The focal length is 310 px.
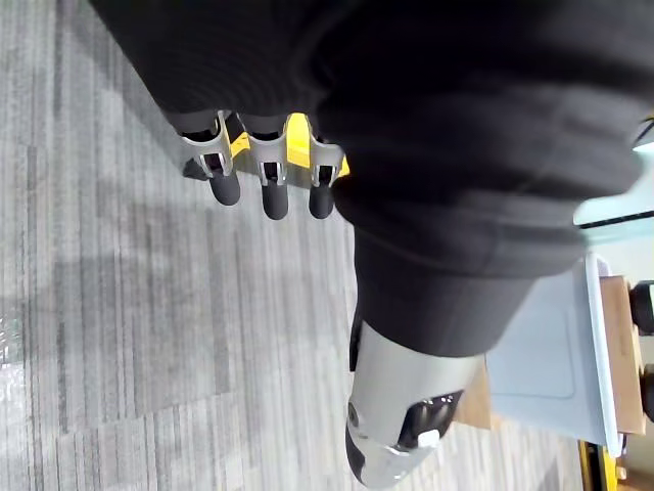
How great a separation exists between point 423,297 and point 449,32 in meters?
0.04

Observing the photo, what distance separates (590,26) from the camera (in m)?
0.04

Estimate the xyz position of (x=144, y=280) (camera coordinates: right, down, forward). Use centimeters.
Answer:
(-33.8, 4.3, 55.3)

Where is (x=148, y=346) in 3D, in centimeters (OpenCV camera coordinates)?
(-32.4, 15.7, 54.2)

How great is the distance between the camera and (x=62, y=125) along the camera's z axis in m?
0.51

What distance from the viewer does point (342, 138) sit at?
56mm

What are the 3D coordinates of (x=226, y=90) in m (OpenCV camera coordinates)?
(-0.023, -0.035, 0.066)

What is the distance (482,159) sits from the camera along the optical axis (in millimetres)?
46

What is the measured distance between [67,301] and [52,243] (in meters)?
0.09

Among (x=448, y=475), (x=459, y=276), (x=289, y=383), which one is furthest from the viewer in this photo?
(x=448, y=475)

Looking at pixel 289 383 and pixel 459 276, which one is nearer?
pixel 459 276

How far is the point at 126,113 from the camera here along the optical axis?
1.870 ft

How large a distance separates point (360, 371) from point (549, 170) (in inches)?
2.67

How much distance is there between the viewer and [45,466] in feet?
1.43

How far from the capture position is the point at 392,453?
0.10 metres

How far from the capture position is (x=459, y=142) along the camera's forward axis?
46mm

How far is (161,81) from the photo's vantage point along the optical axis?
68 mm

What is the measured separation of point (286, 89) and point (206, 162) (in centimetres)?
9.8

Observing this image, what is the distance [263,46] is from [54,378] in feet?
2.00

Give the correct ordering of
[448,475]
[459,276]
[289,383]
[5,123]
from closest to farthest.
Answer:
[459,276], [5,123], [289,383], [448,475]

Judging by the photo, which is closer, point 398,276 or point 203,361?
point 398,276

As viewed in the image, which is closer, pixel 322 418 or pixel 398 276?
pixel 398 276

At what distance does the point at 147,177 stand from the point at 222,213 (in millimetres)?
148
